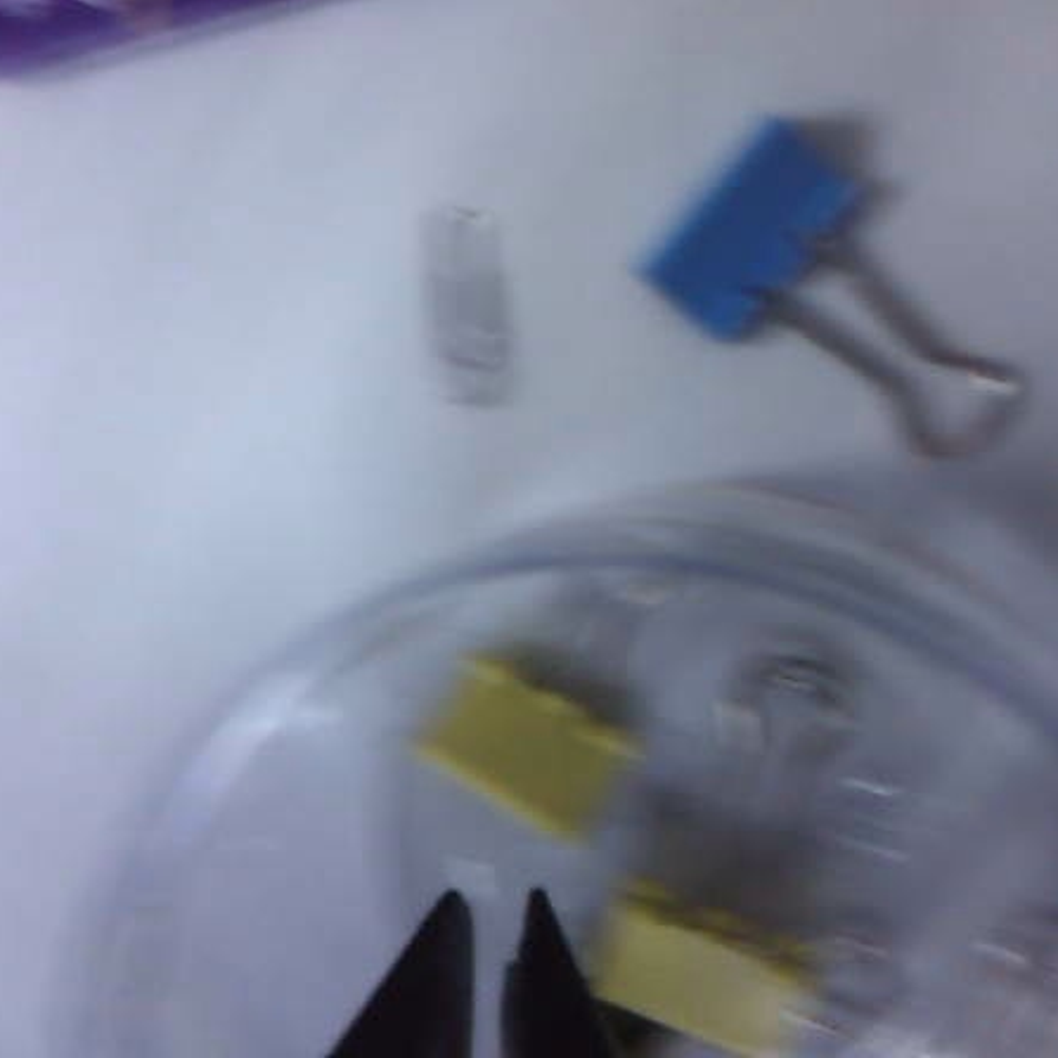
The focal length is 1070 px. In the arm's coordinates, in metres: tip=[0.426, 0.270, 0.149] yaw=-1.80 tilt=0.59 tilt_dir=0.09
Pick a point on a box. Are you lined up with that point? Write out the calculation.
Box: pixel (661, 777)
Where the gripper would land: (621, 764)
Error right in the image ≈ 0.005 m
Error up in the image ≈ -0.003 m
Image right, in the arm's axes = (cos(yaw), sin(yaw)) = (cos(-1.80), sin(-1.80)) = (-0.227, -0.974)
Image up, in the arm's axes = (-sin(yaw), cos(yaw)) = (0.974, -0.227)
Move = error right × image right + error up × image up = 0.005 × (-0.227, -0.974) + (-0.003) × (0.974, -0.227) = (-0.004, -0.004) m
Target = tip + move = (0.426, 0.270) + (-0.004, -0.004) = (0.422, 0.266) m
Length of the move = √((-0.004)² + (-0.004)²) = 0.006 m
Lined up (within 0.02 m)? 0.006 < 0.02, so yes
